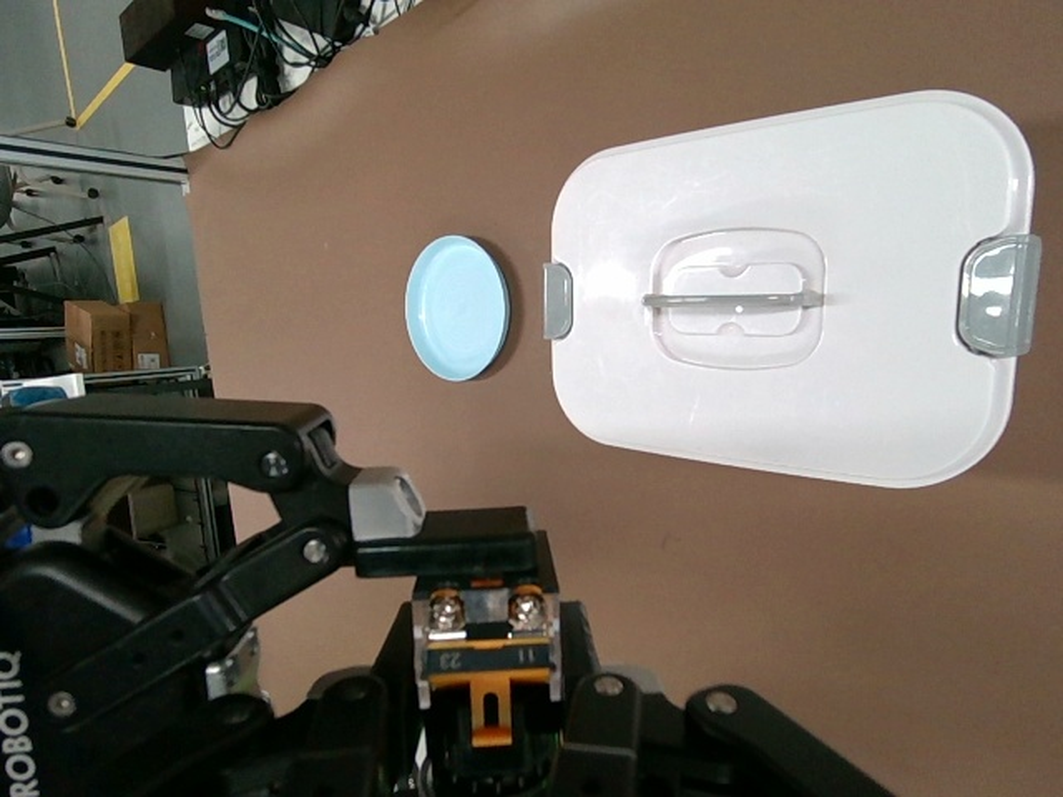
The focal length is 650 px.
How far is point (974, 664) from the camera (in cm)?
51.1
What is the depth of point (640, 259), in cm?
48.6
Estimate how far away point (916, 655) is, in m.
0.54
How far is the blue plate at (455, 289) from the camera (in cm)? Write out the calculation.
True span: about 17.7 cm
Edges: (457, 236), (457, 379)
Apparent span = 379 - 236 = 143 px
Depth = focal length * true span / apparent span = 650 * 17.7 / 143 = 80.5 cm
